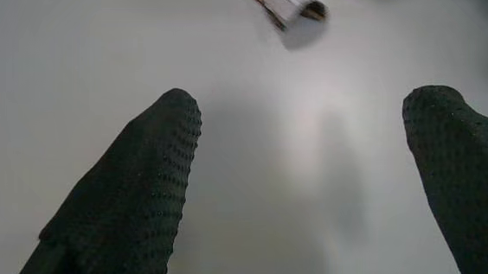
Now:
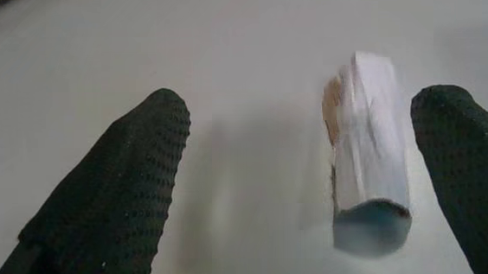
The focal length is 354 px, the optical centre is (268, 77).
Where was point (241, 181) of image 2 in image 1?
[138, 20]
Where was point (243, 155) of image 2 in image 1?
[139, 7]
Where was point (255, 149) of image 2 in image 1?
[147, 4]
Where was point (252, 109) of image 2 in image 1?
out of view
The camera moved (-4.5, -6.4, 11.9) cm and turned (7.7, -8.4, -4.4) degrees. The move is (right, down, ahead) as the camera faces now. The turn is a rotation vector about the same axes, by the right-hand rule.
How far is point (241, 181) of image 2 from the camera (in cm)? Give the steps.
In image 1: (138, 20)
Lens distortion: small
Corrected for the turn = (138, 20) rotated by (-7.7, 8.4, 4.4) degrees = (198, 62)
Parallax in y = 62 − 181 = -119 px
Pixels from centre = 62 − 77 = -15 px
Depth = (focal length × move down − pixels from centre × move ahead) ÷ parallax = (354 × (-6.4) − (-15) × 11.9) ÷ (-119) = (-2265.6 − (-178.5)) ÷ (-119) = -2087.1 ÷ (-119) = 17.5 cm
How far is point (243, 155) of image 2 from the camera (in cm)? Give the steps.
In image 1: (139, 7)
Lens distortion: small
Corrected for the turn = (139, 7) rotated by (-7.7, 8.4, 4.4) degrees = (201, 50)
Parallax in y = 50 − 155 = -105 px
Pixels from centre = 50 − 77 = -27 px
Depth = (focal length × move down − pixels from centre × move ahead) ÷ parallax = (354 × (-6.4) − (-27) × 11.9) ÷ (-105) = (-2265.6 − (-321.3)) ÷ (-105) = -1944.3 ÷ (-105) = 18.5 cm
